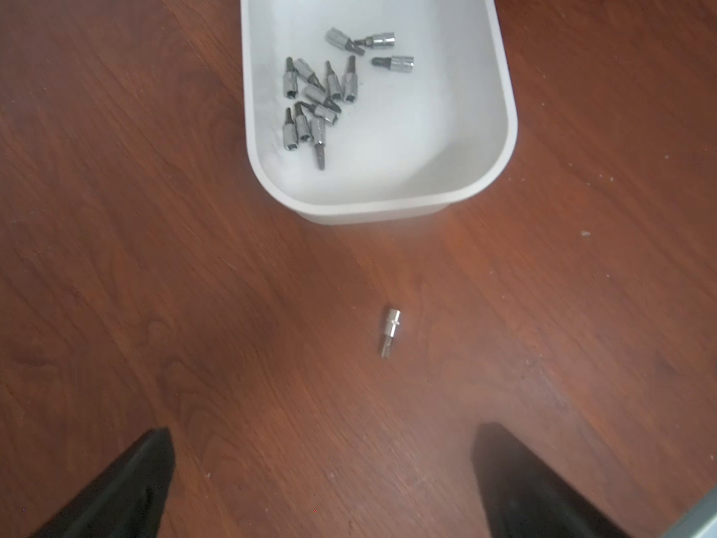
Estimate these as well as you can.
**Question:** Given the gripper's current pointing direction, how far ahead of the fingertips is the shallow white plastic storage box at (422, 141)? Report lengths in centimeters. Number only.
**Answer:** 21.9

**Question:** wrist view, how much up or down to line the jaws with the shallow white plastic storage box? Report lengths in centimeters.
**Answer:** up by 3.3

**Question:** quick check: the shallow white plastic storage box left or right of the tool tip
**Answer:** right

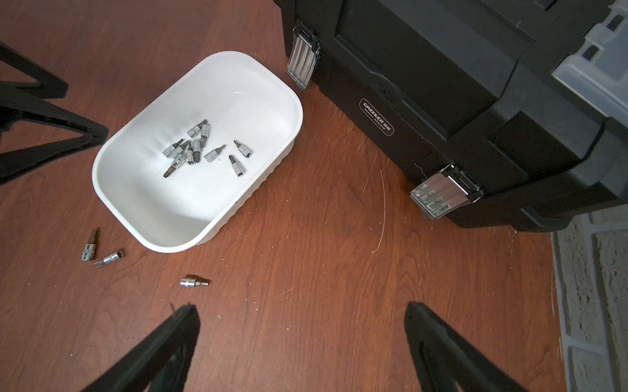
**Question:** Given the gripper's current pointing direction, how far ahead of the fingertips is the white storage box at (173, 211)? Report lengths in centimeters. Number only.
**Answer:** 19.5

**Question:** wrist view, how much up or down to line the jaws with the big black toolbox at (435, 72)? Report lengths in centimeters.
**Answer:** up by 9.0

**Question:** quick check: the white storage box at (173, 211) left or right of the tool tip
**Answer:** left

